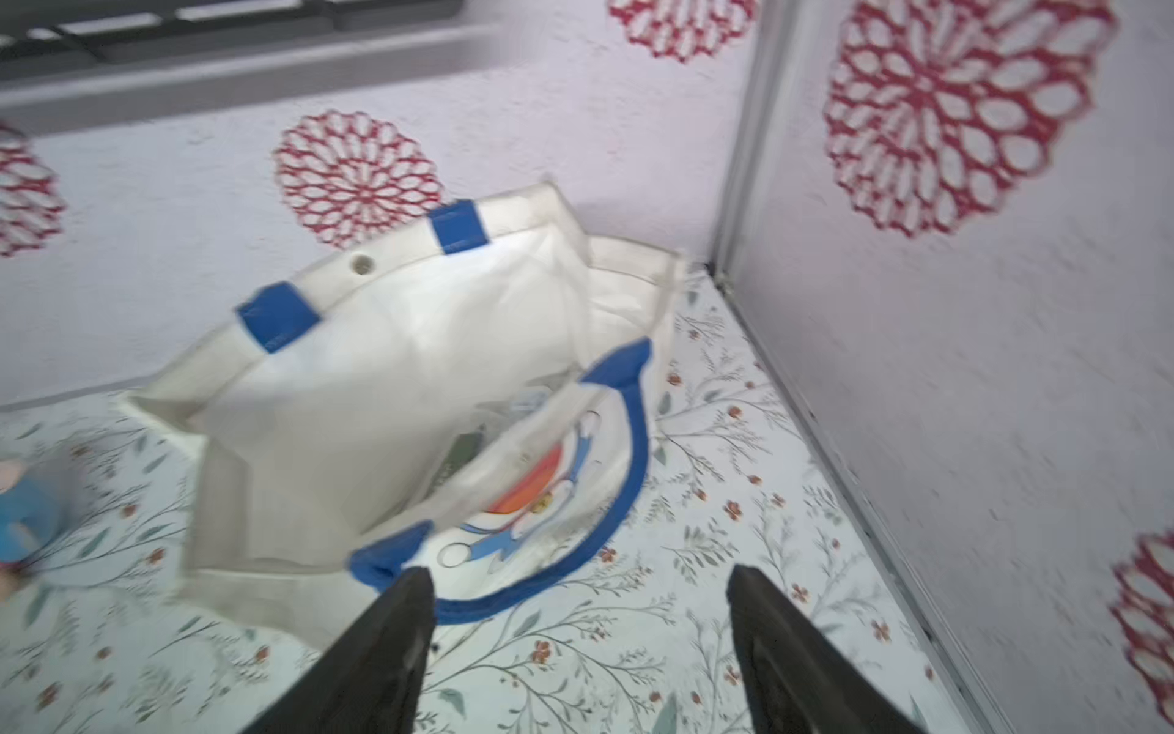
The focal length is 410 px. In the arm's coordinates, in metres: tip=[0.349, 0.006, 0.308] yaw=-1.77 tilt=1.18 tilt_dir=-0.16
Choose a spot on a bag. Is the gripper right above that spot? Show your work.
Bag: at (413, 414)
Spot straight below the gripper: (619, 696)
Error right in the image ~ -0.188 m
Error up in the image ~ 0.197 m
Image right, in the arm's axes = (cos(yaw), sin(yaw)) = (cos(-1.77), sin(-1.77)) = (-0.198, -0.980)
Image up, in the arm's axes = (-sin(yaw), cos(yaw)) = (0.980, -0.198)
Move = error right * image right + error up * image up = -0.188 * (-0.198, -0.980) + 0.197 * (0.980, -0.198) = (0.230, 0.145) m
New position = tip + move = (0.349, 0.006) + (0.230, 0.145) = (0.579, 0.151) m
Distance to move = sqrt(0.230**2 + 0.145**2) = 0.272 m
Lined up (within 0.02 m)? 0.272 >= 0.02, so no
